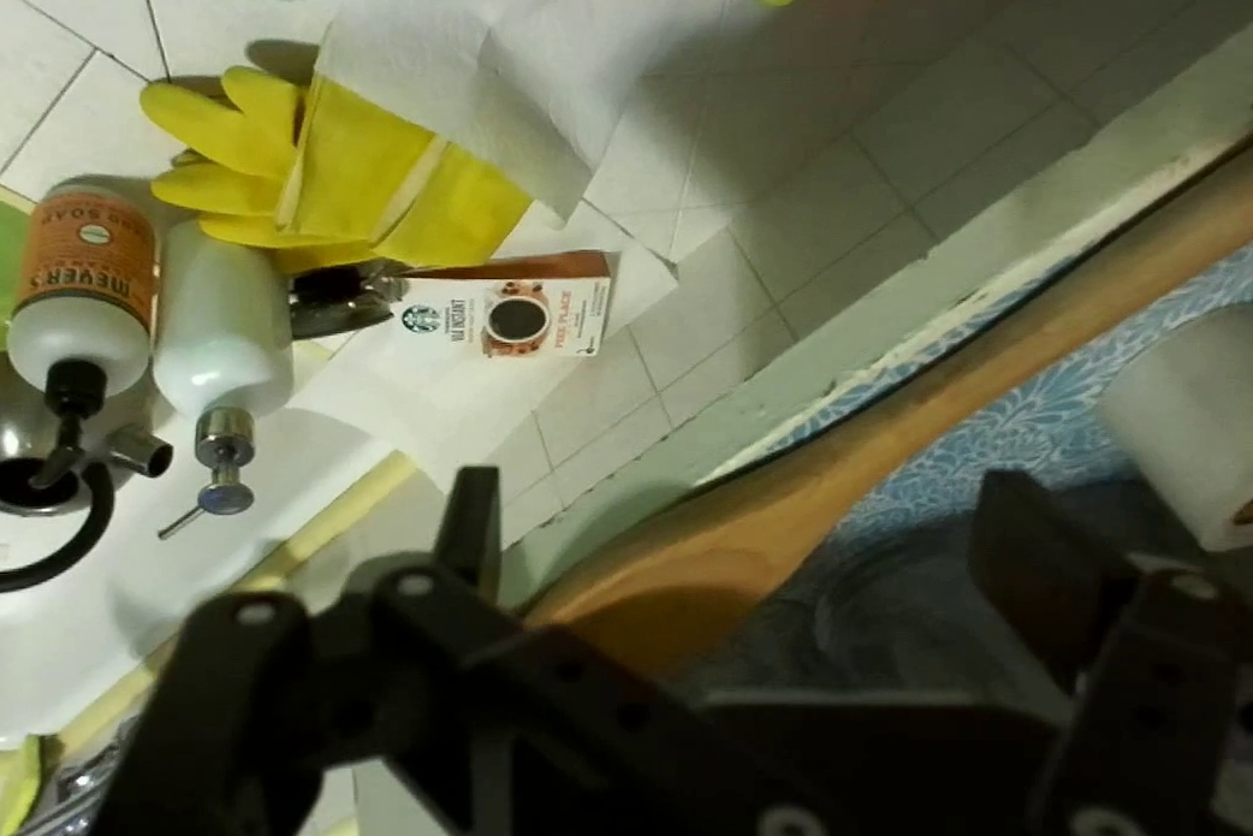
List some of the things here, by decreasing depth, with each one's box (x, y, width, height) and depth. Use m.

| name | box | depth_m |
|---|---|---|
| white paper towel | [289, 203, 387, 285] | 0.743 |
| yellow rubber glove | [141, 67, 389, 206] | 0.510 |
| white soap dispenser | [153, 221, 140, 317] | 0.482 |

